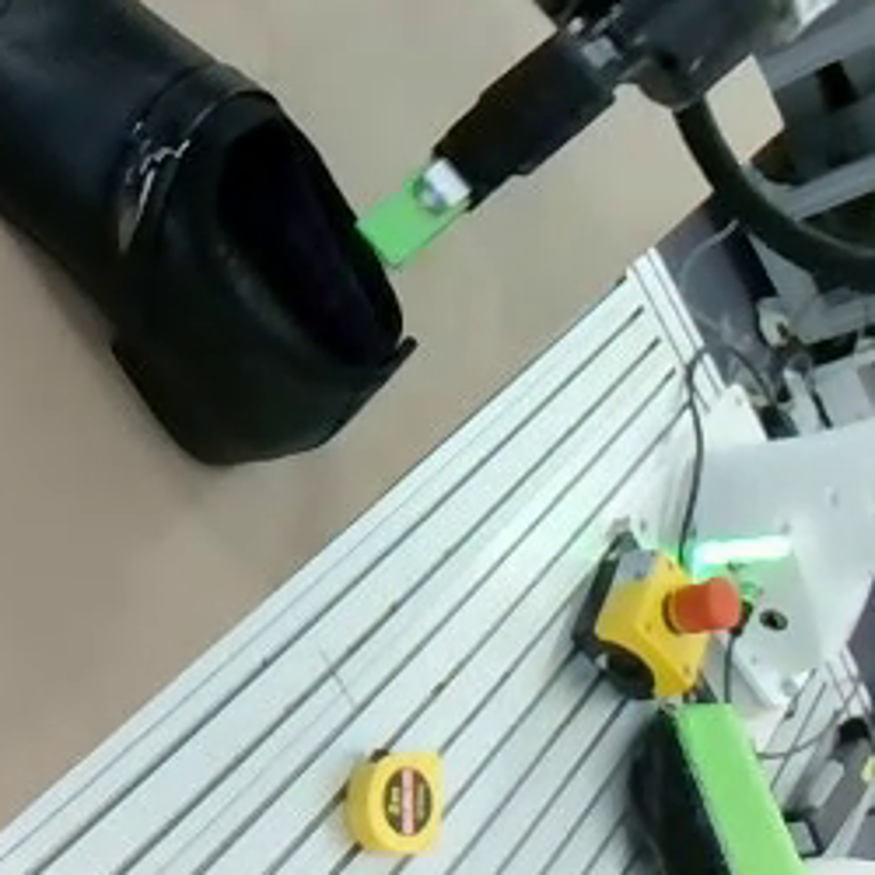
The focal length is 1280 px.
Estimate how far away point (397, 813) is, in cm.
70.1
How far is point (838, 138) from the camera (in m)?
2.669
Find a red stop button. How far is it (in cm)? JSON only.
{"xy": [701, 603], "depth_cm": 81.8}
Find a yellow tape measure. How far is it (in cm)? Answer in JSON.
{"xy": [393, 796], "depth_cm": 70.3}
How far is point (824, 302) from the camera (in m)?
2.652
